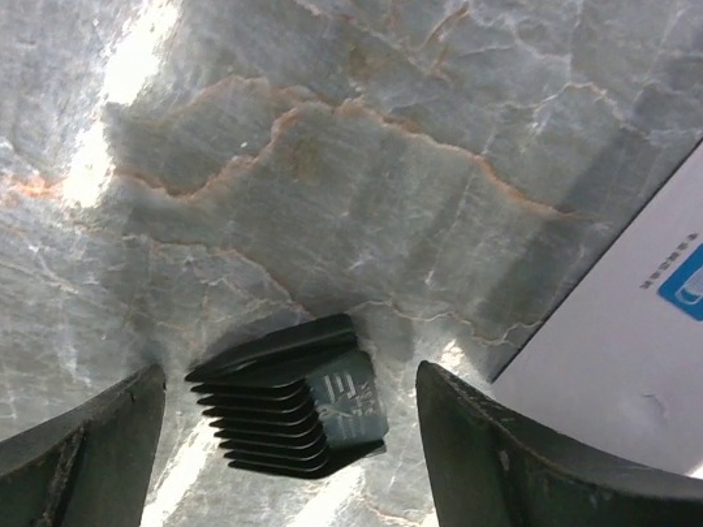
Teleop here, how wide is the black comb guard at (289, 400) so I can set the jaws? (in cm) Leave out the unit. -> 5
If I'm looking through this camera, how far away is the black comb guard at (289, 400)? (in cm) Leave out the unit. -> 14
